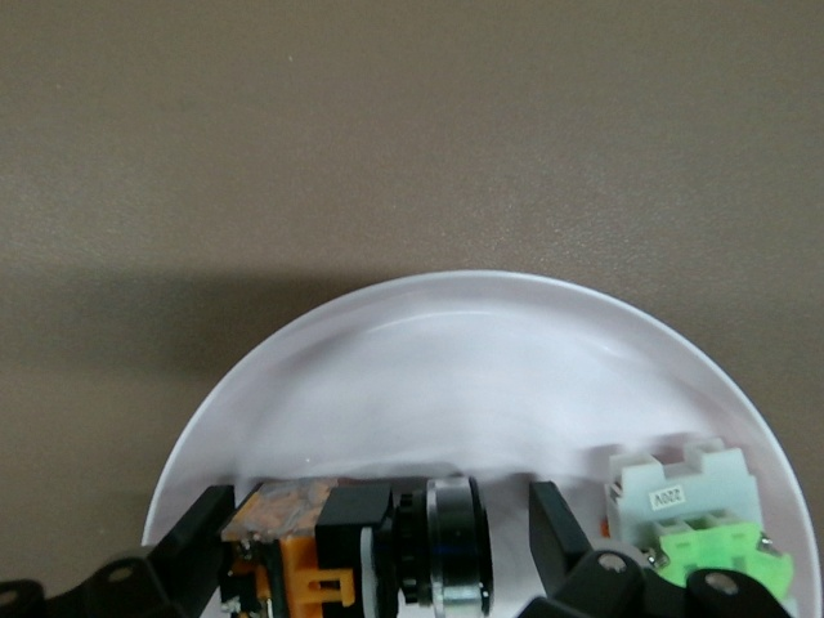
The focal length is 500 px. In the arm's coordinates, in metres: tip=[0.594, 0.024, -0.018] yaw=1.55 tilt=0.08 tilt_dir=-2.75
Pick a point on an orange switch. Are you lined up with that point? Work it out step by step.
Orange switch: at (354, 540)
Spot straight below the gripper: (381, 492)
Error right in the image ~ -0.002 m
Error up in the image ~ 0.007 m (measured parallel to the ground, though from here the point appears below the landing spot)
Image right, in the arm's axes = (cos(yaw), sin(yaw)) = (cos(1.55), sin(1.55)) = (0.021, 1.000)
Image up, in the arm's axes = (-sin(yaw), cos(yaw)) = (-1.000, 0.021)
Move = error right * image right + error up * image up = -0.002 * (0.021, 1.000) + 0.007 * (-1.000, 0.021) = (-0.007, -0.002) m
Target = tip + move = (0.594, 0.024) + (-0.007, -0.002) = (0.587, 0.022) m
Distance to move = sqrt((-0.007)**2 + (-0.002)**2) = 0.007 m
Lined up (within 0.02 m)? 0.007 < 0.02, so yes
